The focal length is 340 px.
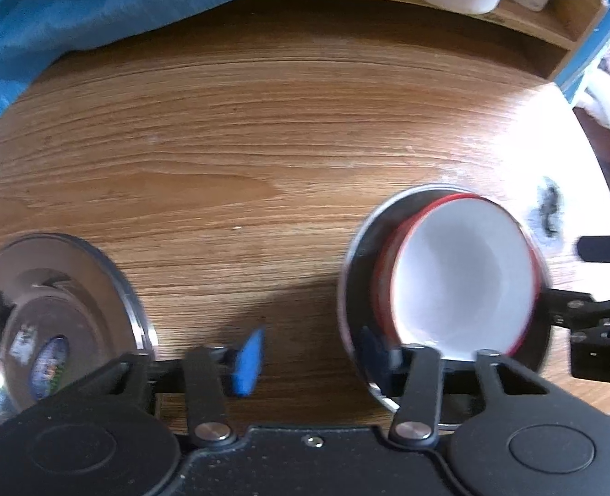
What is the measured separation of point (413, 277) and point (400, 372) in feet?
0.17

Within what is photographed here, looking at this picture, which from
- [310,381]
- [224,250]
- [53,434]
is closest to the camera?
[53,434]

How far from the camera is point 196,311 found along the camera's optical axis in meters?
0.19

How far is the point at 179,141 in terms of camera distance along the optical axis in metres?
0.23

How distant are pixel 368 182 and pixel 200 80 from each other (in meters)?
0.16

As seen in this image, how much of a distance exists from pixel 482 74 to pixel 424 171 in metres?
0.16

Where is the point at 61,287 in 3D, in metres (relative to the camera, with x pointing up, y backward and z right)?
(-0.024, -0.171, -0.148)

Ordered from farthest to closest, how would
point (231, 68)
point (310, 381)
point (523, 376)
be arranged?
point (231, 68), point (310, 381), point (523, 376)

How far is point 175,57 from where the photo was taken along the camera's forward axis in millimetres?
259

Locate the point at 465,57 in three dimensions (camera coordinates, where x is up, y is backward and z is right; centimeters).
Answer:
(19.7, -29.0, 16.5)

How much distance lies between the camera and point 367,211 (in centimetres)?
22.3

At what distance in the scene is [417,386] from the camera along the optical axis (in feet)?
0.25

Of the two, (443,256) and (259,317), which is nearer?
(443,256)

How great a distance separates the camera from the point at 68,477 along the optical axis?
37 millimetres

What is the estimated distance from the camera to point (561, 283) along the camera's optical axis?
214 millimetres

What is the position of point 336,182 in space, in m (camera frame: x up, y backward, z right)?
(0.044, -0.228, 0.021)

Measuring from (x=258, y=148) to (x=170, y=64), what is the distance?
0.420 ft

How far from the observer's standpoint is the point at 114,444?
1.92 inches

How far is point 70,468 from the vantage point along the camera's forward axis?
39 mm

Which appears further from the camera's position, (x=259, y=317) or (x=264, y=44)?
(x=264, y=44)

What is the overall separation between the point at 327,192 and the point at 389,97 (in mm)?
107

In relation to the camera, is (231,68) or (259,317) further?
(231,68)

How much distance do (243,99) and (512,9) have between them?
28.2 centimetres
